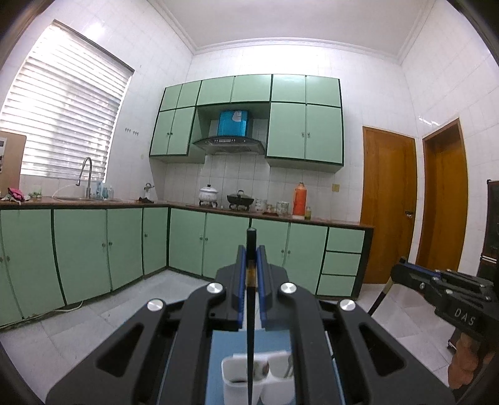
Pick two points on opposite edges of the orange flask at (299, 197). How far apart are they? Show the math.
Actual size ~ 35.2 cm
Edge pixels: (298, 218), (301, 182)
Size in the image = sqrt((301 - 298)**2 + (218 - 182)**2) = 36 px
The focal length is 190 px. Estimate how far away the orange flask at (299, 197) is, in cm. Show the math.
Distance = focal length * actual size / size in the image = 190 * 35.2 / 36 = 185.8 cm
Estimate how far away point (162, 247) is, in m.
1.97
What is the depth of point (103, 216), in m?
1.14
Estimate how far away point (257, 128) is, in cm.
240.4
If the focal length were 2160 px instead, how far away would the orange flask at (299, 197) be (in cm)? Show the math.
Distance = focal length * actual size / size in the image = 2160 * 35.2 / 36 = 2112.0 cm
